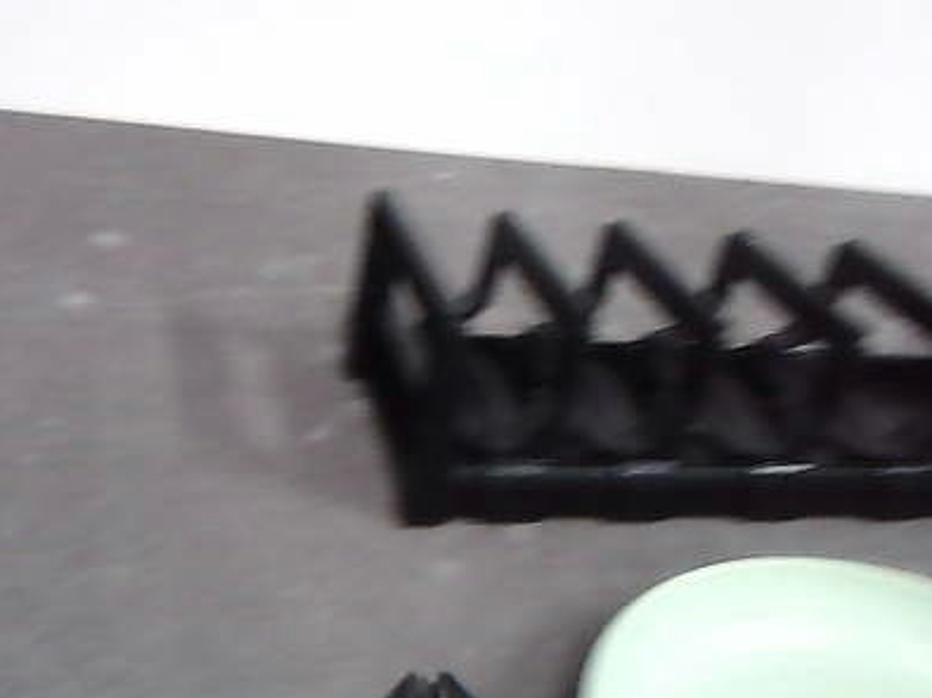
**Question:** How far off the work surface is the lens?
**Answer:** 211 mm

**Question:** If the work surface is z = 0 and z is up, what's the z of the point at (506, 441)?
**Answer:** 25 mm

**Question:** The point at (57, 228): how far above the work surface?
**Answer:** 0 mm

